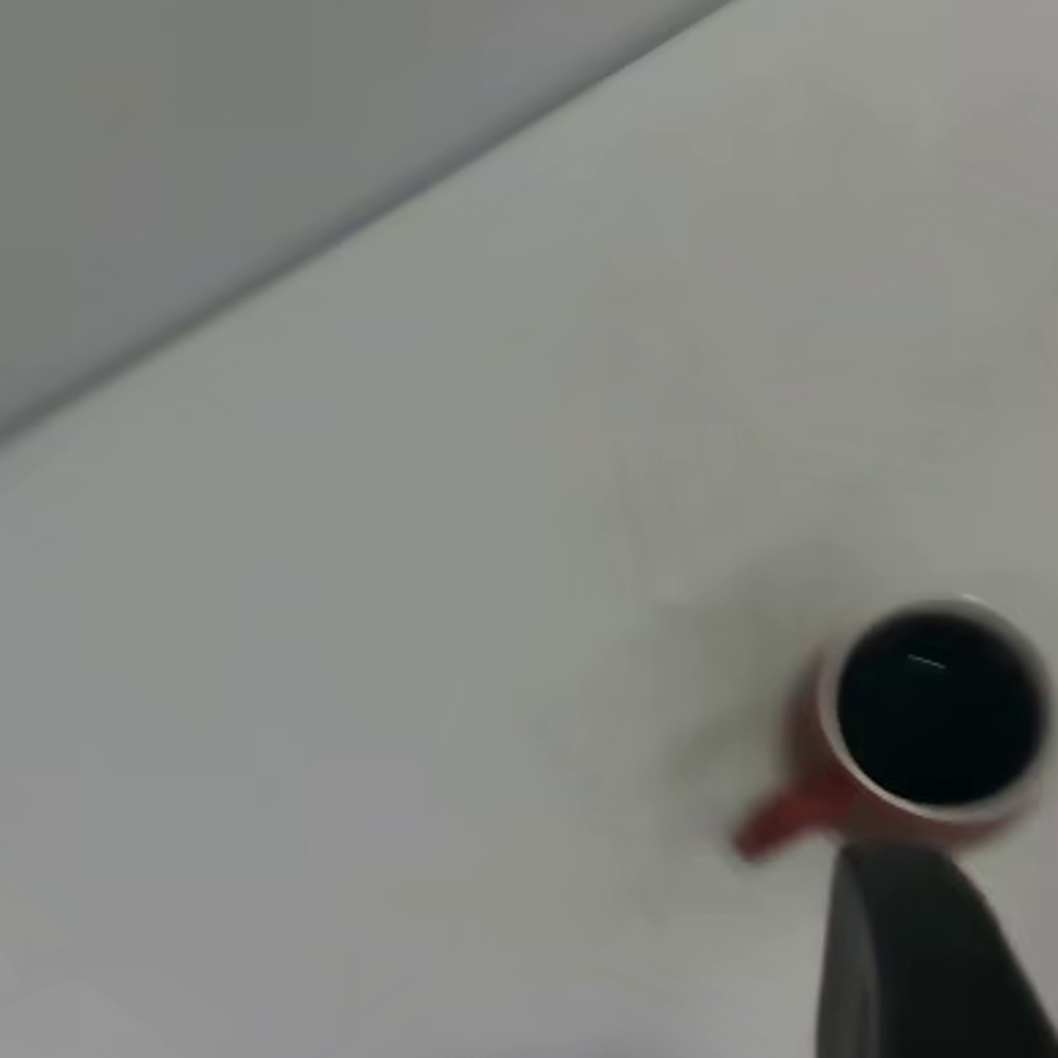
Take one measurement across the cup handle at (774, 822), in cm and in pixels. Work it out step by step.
Physical span ~ 4.3 cm
Edge pixels: (735, 841), (840, 790)
Span in the image = sqrt((840 - 735)**2 + (841 - 790)**2) = 117 px
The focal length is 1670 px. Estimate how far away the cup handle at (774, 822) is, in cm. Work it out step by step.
Depth = focal length * physical span / span in the image = 1670 * 4.3 / 117 = 61.4 cm
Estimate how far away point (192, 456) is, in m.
0.737
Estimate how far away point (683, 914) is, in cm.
64.9
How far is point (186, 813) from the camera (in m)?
0.689
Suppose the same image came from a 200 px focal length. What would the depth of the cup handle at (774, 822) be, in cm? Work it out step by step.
Depth = focal length * physical span / span in the image = 200 * 4.3 / 117 = 7.4 cm
